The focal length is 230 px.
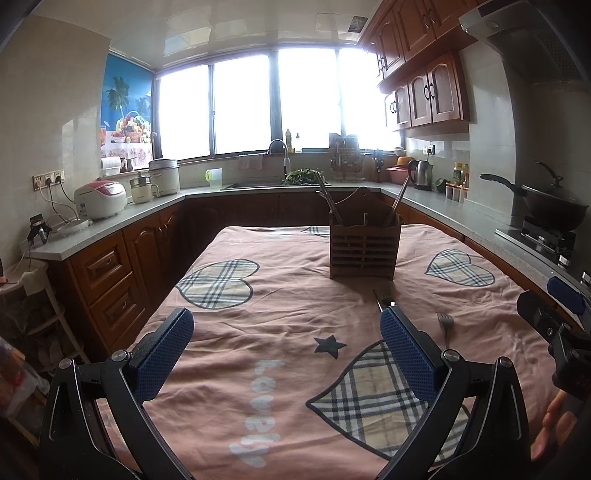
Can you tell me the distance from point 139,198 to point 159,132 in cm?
122.0

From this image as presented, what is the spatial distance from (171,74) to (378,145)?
7.972 ft

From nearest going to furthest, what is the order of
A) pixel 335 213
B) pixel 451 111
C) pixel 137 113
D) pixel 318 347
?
pixel 318 347, pixel 335 213, pixel 451 111, pixel 137 113

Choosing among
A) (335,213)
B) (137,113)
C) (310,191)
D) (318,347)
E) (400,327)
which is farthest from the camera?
(137,113)

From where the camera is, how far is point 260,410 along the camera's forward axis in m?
0.197

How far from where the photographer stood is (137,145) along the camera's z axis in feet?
5.845

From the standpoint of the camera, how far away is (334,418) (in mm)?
182

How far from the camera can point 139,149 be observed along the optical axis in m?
1.824

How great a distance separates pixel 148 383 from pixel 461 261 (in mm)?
652

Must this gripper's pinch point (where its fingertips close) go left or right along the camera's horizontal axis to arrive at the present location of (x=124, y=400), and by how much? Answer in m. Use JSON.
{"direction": "left", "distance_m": 0.046}

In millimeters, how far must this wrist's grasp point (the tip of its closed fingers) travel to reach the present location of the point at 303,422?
159

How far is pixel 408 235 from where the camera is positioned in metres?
0.687

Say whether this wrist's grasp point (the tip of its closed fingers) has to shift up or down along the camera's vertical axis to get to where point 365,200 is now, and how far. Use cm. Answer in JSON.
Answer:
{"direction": "up", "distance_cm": 12.5}

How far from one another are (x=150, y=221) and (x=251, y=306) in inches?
43.35

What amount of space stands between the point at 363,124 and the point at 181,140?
1.932 meters

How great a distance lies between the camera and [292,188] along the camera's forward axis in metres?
1.508

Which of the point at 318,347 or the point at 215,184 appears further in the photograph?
the point at 215,184

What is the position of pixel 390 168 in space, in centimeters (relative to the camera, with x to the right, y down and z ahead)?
(93.4, -64.6, 178.1)

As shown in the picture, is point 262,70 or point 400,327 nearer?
point 400,327

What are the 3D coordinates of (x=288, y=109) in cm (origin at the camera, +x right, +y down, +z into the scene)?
(3.8, -132.3, 200.1)

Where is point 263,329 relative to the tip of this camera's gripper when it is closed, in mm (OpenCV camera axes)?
(-30, 96, 191)

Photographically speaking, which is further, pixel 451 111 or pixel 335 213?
pixel 451 111

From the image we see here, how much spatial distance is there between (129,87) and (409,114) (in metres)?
2.482

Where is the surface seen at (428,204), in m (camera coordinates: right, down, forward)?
(0.701, -0.185, 0.940)

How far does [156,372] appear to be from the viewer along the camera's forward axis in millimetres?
68

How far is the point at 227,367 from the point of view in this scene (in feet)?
0.839

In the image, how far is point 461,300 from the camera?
1.107ft
